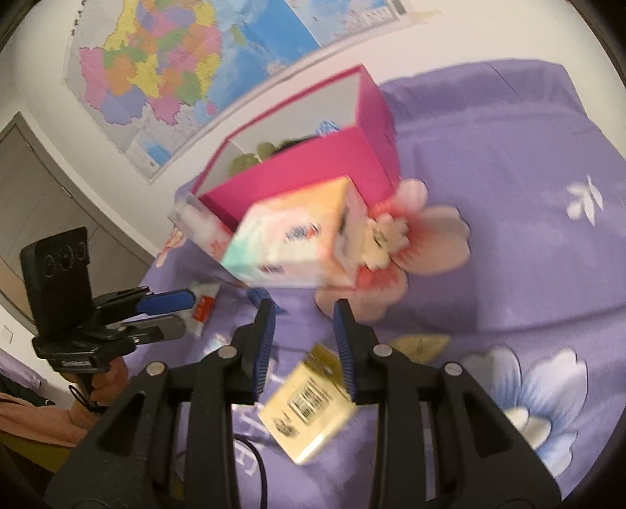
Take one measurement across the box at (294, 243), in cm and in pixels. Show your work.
True size ≈ 9.1 cm
Opposite edges: (294, 191), (294, 286)
Apparent size = 286 - 191 = 95 px
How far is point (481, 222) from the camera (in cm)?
15.3
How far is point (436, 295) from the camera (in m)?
0.148
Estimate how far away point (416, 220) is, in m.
0.196
